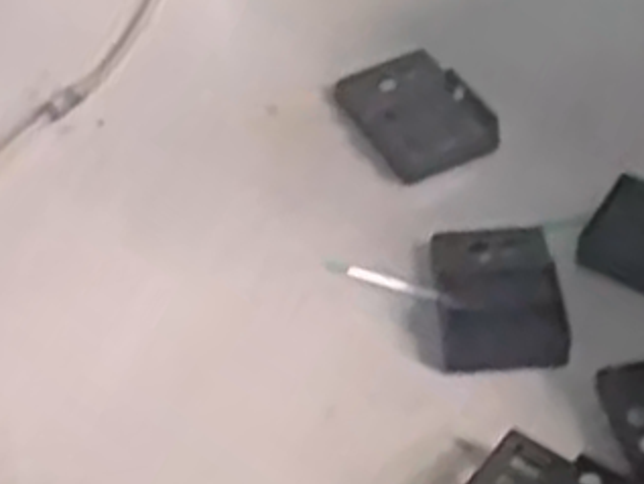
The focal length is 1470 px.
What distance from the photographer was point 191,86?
120.9cm

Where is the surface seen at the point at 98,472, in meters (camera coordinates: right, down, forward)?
(-0.143, 0.149, 0.958)

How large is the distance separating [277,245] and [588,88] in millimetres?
305

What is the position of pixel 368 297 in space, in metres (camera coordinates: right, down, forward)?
(0.034, 0.040, 1.058)

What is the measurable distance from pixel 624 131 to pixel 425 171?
0.174m

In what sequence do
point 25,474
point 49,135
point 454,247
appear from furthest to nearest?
point 49,135
point 454,247
point 25,474

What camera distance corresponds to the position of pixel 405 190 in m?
1.136

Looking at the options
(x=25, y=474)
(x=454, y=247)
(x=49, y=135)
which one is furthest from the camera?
(x=49, y=135)

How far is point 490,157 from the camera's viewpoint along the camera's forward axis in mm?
1165

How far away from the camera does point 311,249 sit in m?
1.099

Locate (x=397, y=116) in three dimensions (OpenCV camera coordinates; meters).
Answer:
(0.059, -0.098, 1.158)

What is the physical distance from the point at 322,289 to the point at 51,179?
0.758 ft

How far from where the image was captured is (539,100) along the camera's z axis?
120.9cm

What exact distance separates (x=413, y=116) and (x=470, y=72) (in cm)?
9.8

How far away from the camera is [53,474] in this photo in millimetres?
960

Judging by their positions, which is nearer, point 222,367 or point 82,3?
point 222,367

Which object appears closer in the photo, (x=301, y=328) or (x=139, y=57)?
(x=301, y=328)

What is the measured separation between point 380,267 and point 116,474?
25.9cm

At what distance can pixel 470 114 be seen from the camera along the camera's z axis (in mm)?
1146

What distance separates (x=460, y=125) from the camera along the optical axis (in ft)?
3.747

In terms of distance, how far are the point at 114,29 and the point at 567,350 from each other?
48.6 centimetres

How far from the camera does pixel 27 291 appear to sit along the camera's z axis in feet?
3.479

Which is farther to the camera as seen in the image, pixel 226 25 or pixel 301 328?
pixel 226 25
